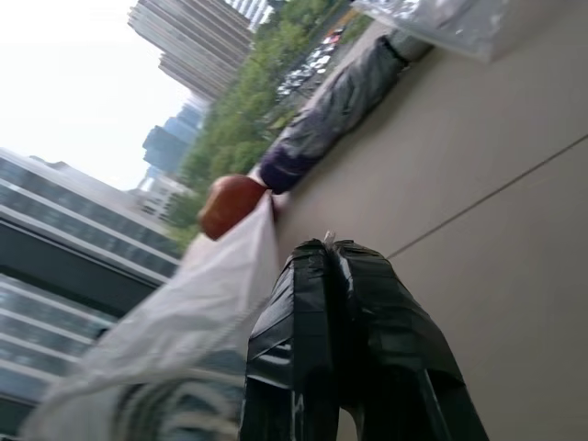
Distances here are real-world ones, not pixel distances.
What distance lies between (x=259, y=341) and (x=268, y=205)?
31.9 centimetres

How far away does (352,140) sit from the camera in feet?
1.093

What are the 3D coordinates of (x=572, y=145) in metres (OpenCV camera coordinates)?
(0.114, -0.030, 0.143)

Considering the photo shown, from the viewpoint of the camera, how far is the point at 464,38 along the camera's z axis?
24.0 centimetres

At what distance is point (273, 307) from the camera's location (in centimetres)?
6.9

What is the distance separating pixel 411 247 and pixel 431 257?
0.056 feet

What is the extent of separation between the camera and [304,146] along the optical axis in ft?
1.138

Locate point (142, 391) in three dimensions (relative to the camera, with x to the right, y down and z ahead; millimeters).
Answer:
(-84, 99, 208)

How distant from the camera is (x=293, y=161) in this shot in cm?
36.1

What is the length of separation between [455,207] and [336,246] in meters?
0.122

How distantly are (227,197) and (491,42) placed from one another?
273 millimetres

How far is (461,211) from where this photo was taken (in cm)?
17.8

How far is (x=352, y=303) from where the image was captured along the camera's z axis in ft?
0.214

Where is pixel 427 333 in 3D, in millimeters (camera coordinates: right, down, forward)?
(23, 19, 61)

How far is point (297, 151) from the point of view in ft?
1.158

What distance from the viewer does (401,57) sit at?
0.938 ft

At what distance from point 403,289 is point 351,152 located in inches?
10.53
